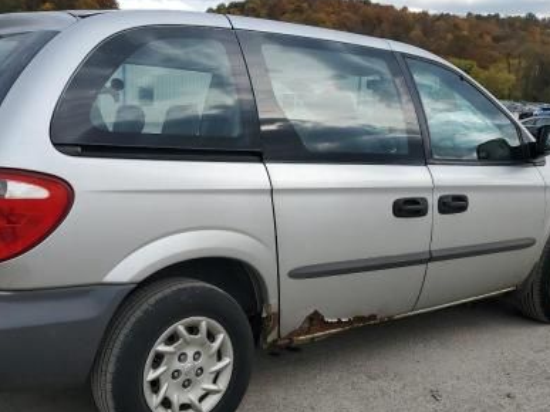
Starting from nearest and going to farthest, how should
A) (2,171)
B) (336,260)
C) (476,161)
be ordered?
(2,171)
(336,260)
(476,161)

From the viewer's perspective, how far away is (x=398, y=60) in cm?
389

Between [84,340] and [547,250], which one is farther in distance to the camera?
[547,250]

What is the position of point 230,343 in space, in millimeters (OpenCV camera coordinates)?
(-180, 561, 2974)

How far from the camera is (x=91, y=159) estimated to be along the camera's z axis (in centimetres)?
256

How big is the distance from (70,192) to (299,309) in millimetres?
1258

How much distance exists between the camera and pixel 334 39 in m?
3.65

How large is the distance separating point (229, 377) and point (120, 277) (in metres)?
0.70

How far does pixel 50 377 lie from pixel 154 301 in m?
0.45

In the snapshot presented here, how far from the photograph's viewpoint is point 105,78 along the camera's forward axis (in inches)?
107

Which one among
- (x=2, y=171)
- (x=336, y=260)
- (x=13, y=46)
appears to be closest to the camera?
(x=2, y=171)

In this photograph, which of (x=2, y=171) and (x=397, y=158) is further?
(x=397, y=158)

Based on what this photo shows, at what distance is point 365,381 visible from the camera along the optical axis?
376 centimetres

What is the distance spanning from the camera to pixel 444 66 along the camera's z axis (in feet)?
13.7

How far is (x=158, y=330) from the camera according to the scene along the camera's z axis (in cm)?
270

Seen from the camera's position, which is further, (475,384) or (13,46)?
(475,384)

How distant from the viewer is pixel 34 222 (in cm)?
242

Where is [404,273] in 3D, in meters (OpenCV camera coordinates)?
(0.64, 0.34, 3.69)

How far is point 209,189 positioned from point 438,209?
142cm

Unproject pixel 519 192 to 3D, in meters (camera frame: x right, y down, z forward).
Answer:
(1.39, -0.07, 4.30)

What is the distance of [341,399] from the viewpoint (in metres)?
3.52

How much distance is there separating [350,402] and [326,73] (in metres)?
1.56

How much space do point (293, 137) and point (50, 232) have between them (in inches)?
47.2
